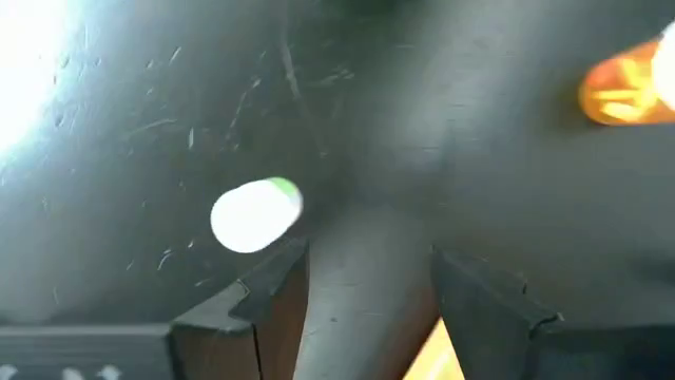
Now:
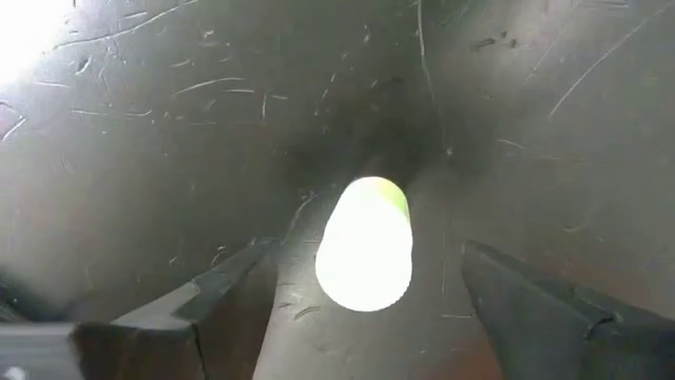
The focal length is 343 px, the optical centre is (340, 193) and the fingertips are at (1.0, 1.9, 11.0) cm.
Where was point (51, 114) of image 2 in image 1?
[33, 161]
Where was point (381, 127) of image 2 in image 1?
[274, 142]
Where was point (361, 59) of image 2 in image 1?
[255, 97]
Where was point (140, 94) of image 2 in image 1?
[101, 137]
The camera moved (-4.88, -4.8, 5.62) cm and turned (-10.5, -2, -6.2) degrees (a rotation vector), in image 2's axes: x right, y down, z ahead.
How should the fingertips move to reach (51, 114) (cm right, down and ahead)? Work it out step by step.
Same point in image 1: (33, 161)
Lens distortion: small
With the camera's turn undone = (33, 161) rotated by (10.5, 2, 6.2) degrees = (50, 64)
Disparity in y = 64 − 114 = -50 px
Pixels from centre = 64 − 193 = -129 px
Depth = (focal length × move down − pixels from centre × move ahead) / disparity = (343 × (-4.8) − (-129) × 5.62) / (-50) = (-1646.4 − (-724.98)) / (-50) = -921.42 / (-50) = 18.4 cm
Right of the camera ≈ -15.7 cm
Down from the camera ≈ -4.3 cm
Offset = (right, down, depth) − fingertips = (-15.7, -4.3, 18.4) − (1.0, 1.9, 11.0) = (-16.7, -6.2, 7.4) cm
Would closing now pinch that exact spot? no
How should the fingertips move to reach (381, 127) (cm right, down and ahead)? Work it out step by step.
Same point in image 1: (274, 142)
Lens distortion: small
With the camera's turn undone = (274, 142) rotated by (10.5, 2, 6.2) degrees = (293, 69)
Disparity in x = 293 − 381 = -88 px
Pixels from centre = 293 − 340 = -47 px
Depth = (focal length × move right − pixels from centre × move ahead) / disparity = (343 × (-4.88) − (-47) × 5.62) / (-88) = (-1673.84 − (-264.14)) / (-88) = -1409.7 / (-88) = 16.0 cm
Right of the camera = (x − centre x) × depth / focal length = (381 − 340) × 16.0 / 343 = 1.9 cm
Down from the camera = (y − centre y) × depth / focal length = (127 − 193) × 16.0 / 343 = -3.1 cm
Offset = (right, down, depth) − fingertips = (1.9, -3.1, 16.0) − (1.0, 1.9, 11.0) = (0.9, -5.0, 5.0) cm
Would closing now pinch that exact spot? no
